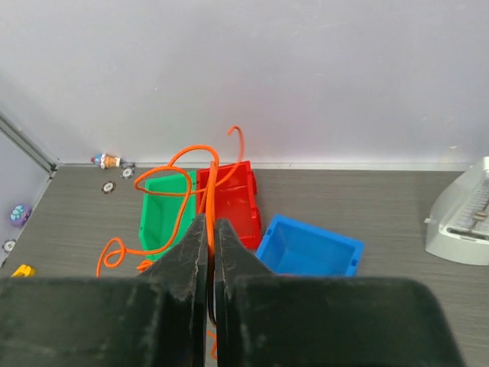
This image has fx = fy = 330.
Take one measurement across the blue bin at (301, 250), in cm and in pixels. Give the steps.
True size ≈ 15.0 cm
Opposite edges: (262, 239), (356, 268)
Size in pixels = √((356 - 262)² + (268 - 239)²) = 98 px
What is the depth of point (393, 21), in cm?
47.4
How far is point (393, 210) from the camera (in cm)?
64.1
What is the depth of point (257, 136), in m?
0.73
